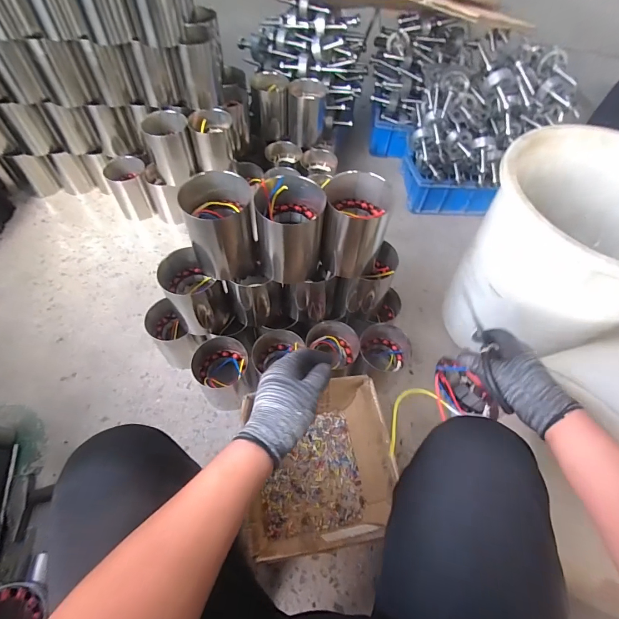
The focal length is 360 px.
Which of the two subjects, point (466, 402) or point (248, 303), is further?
point (248, 303)

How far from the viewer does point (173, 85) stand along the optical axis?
3.248 ft

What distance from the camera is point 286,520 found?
2.481ft

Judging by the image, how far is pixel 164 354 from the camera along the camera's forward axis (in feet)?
3.035

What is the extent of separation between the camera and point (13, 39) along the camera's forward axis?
0.872 m

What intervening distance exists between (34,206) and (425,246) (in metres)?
1.334

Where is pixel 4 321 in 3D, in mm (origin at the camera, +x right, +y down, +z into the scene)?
(-823, 32, 976)

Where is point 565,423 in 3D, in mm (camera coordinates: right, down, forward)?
(296, 131, 418)

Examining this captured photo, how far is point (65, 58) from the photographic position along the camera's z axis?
2.986 feet

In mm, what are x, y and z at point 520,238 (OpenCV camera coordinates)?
(383, -130, 657)

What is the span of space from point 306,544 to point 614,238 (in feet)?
3.149

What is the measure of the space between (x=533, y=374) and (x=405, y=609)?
1.027ft

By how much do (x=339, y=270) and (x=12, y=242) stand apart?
3.418 ft

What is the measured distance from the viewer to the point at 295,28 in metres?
1.151

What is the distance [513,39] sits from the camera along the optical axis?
954 mm

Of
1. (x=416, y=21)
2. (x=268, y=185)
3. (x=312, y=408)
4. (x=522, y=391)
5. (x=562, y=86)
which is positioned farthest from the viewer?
(x=416, y=21)

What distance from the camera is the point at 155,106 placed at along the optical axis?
102.7 centimetres

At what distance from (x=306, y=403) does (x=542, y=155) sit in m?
0.784

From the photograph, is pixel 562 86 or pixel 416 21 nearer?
pixel 562 86

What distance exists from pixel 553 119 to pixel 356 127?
0.751 m

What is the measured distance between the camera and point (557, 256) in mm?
603

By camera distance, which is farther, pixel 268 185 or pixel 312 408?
pixel 268 185

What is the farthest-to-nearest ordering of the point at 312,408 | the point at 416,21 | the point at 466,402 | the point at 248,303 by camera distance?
the point at 416,21 > the point at 248,303 > the point at 466,402 > the point at 312,408
